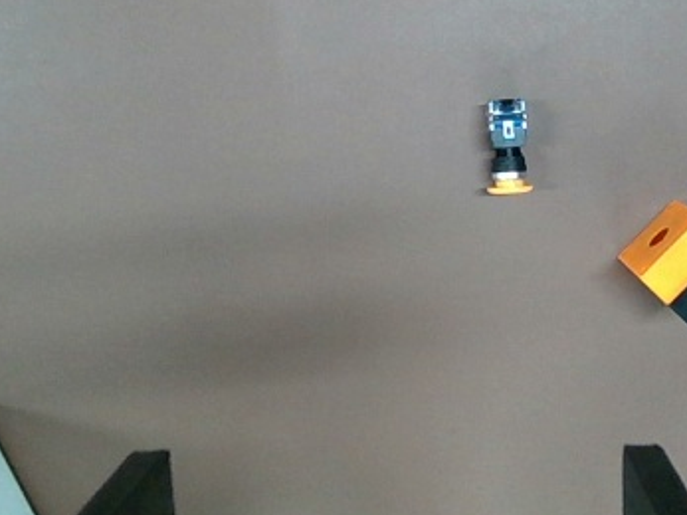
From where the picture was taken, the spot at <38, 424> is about 0.748 metres away.
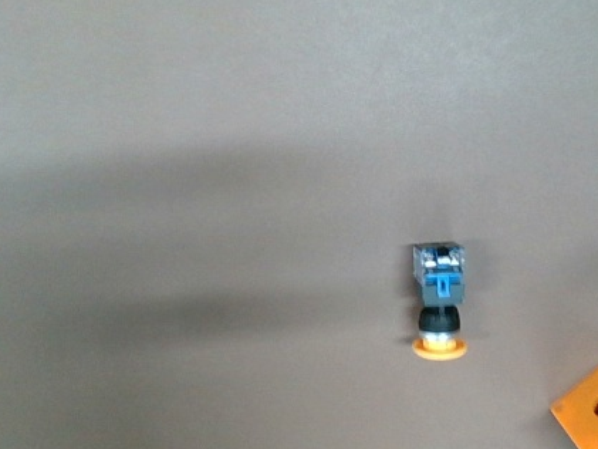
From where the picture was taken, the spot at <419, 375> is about 0.406 metres away.
